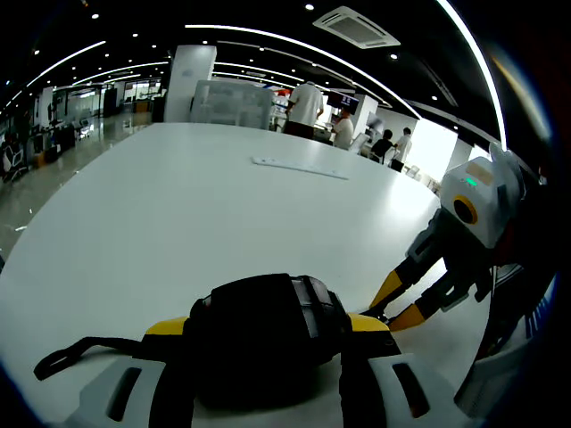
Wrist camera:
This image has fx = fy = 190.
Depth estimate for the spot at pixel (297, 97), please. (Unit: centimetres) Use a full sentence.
From the lens, the spot at pixel (297, 97) is about 238.6 centimetres away.
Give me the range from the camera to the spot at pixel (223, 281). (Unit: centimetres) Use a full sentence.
From the lens, the spot at pixel (223, 281) is about 16.6 centimetres away.
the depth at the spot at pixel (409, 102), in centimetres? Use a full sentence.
The z-distance from the camera to the spot at pixel (409, 102) is 357.5 centimetres.
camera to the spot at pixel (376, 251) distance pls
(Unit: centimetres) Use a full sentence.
Seen from the camera, the spot at pixel (376, 251) lies at a depth of 26.8 centimetres.
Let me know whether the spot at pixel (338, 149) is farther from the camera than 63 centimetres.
Yes
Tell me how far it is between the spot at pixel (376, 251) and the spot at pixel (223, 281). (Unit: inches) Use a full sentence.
In the real scene, the spot at pixel (376, 251) and the spot at pixel (223, 281) are separated by 9.1 inches, point to point.
